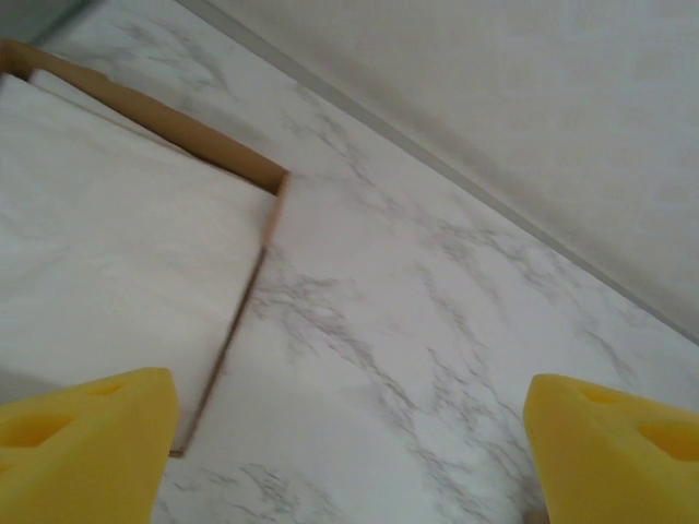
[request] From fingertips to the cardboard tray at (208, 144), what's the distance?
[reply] 27.8 cm
